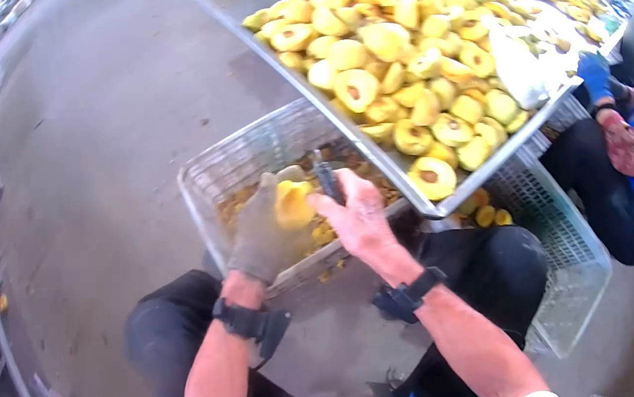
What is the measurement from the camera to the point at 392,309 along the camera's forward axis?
1.162ft

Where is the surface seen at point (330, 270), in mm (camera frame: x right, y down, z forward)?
(39, 207, 862)

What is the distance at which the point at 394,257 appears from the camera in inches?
13.06

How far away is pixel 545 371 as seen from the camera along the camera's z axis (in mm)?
625

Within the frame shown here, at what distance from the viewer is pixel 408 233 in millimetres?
890

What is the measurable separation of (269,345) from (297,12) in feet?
2.071

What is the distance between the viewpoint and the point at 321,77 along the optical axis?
1.711 ft

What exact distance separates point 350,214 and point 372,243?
0.046 m

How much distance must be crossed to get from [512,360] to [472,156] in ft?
1.107

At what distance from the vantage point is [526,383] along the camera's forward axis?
0.733ft

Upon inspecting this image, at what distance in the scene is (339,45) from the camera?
511 millimetres

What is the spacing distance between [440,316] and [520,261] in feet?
0.493

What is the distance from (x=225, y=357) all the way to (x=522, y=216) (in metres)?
0.920

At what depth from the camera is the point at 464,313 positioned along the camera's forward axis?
298 millimetres

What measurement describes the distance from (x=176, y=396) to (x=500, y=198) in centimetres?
100.6

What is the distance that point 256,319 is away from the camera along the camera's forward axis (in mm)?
348

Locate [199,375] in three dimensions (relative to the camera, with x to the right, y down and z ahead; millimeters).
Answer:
(-142, 198, 288)

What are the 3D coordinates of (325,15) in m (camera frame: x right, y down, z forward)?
(0.008, -0.363, 0.519)
